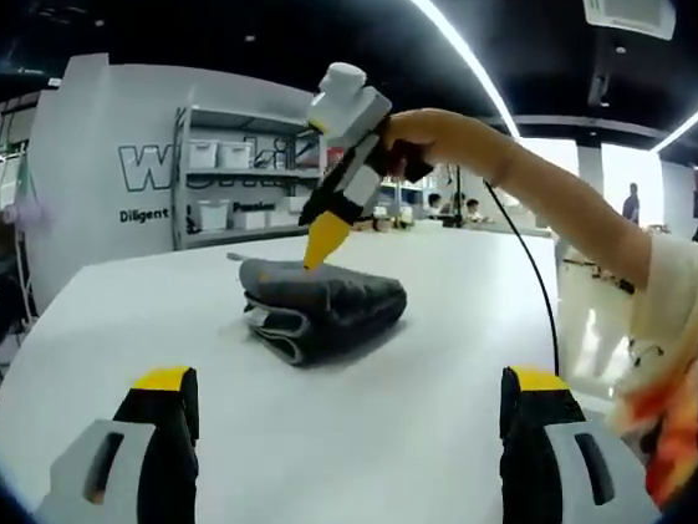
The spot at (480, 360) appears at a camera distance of 25.6 centimetres.
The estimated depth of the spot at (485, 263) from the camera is 75.2 centimetres.
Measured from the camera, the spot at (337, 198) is 21.2 centimetres away.
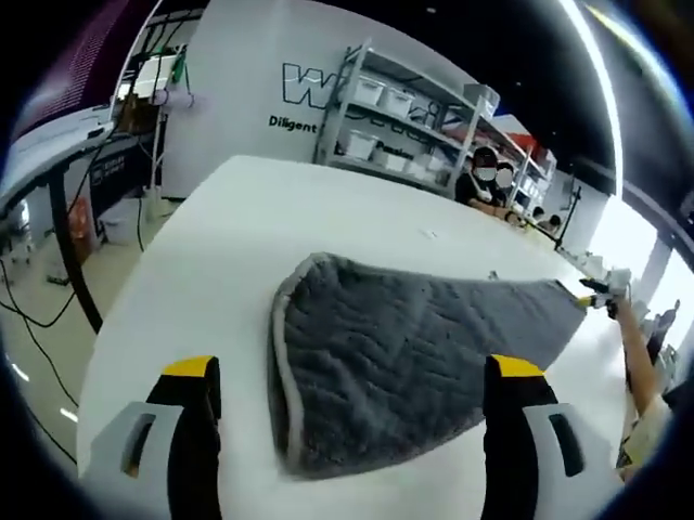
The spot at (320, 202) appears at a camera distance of 43.1 centimetres.
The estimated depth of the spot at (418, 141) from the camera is 261.1 centimetres.
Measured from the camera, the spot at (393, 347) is 16.1 centimetres away.
